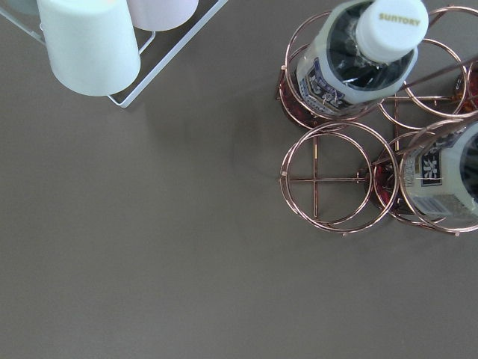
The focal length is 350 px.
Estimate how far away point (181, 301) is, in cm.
37.4
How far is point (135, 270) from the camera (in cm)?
37.7
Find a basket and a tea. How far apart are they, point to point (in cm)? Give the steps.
Basket: pixel (326, 178), depth ≈ 37.0 cm
Tea: pixel (367, 55), depth ≈ 21.3 cm
Offset across the image ≈ 7.5 cm
Depth offset = 37.0 − 21.3 = 15.7 cm
Total distance = √(offset across the image² + depth offset²) = √(7.5² + 15.7²) = 17.4 cm
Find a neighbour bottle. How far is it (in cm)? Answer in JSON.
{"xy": [449, 176], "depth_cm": 21.7}
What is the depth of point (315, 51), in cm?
25.1
